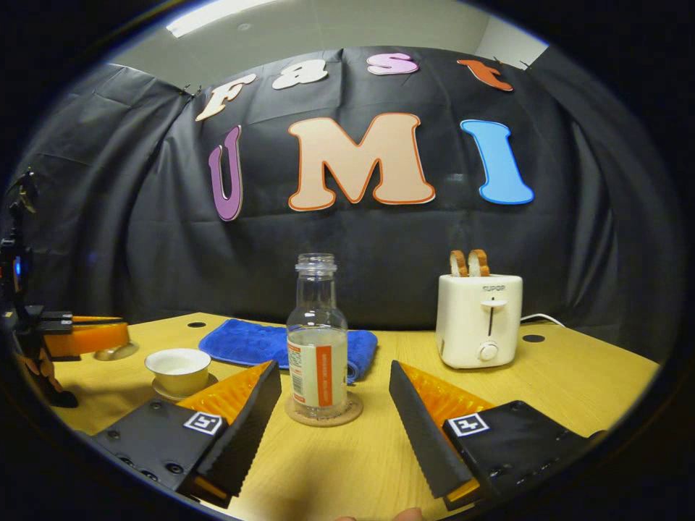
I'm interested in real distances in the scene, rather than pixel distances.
* **dist pixel <302, 187> to pixel <201, 295>:** 522 mm
* **range to pixel <201, 295>:** 664 mm
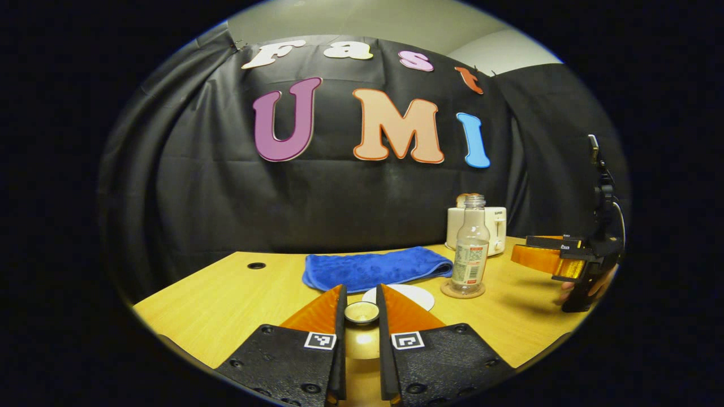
* **dist pixel <443, 251> to pixel <418, 93>:** 695 mm
* **range to pixel <477, 146>:** 616 mm
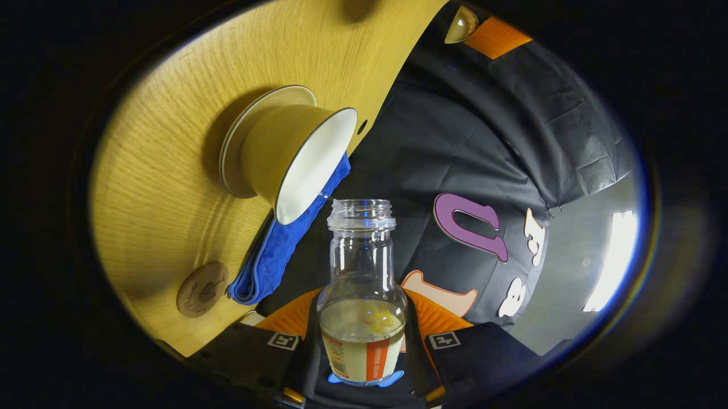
* **dist pixel <393, 179> to pixel <341, 247>:** 526 mm
* **range to pixel <476, 290>:** 535 mm
